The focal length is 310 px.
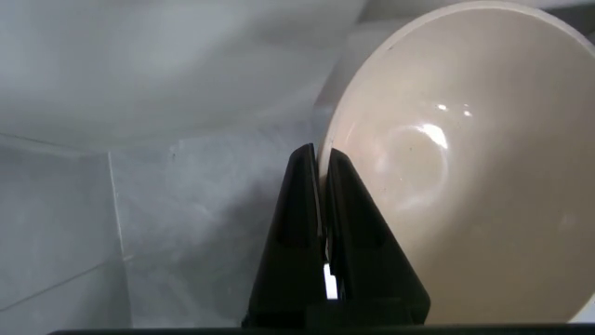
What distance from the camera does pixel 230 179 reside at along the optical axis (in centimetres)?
68.5

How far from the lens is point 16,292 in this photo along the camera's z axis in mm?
388

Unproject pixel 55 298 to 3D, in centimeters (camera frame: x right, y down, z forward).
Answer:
(-36.3, 19.1, 44.9)

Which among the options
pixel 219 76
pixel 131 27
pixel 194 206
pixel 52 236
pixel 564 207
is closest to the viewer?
pixel 564 207

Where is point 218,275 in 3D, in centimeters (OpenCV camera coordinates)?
(-17.3, 23.3, 67.4)

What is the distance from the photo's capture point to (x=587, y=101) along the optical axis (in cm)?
12.9

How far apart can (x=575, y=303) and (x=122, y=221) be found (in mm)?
726

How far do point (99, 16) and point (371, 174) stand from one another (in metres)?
0.199

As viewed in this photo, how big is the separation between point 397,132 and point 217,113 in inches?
14.00

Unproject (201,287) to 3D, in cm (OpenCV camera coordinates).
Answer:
(-21.2, 25.6, 66.9)

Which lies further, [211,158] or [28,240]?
[211,158]

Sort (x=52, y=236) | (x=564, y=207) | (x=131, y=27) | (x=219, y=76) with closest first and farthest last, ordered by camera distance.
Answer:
1. (x=564, y=207)
2. (x=131, y=27)
3. (x=219, y=76)
4. (x=52, y=236)

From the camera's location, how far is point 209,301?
67.0 centimetres

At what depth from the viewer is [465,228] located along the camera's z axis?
0.544ft

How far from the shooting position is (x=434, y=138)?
0.537 ft

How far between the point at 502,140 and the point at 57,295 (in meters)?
0.594

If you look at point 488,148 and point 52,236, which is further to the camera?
point 52,236

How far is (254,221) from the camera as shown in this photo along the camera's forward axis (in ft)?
2.253

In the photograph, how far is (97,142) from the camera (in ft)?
1.606

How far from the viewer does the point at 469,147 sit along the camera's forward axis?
0.536 feet

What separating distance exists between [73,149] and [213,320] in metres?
0.449

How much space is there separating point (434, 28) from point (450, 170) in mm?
80

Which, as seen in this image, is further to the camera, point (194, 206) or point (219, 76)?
point (194, 206)
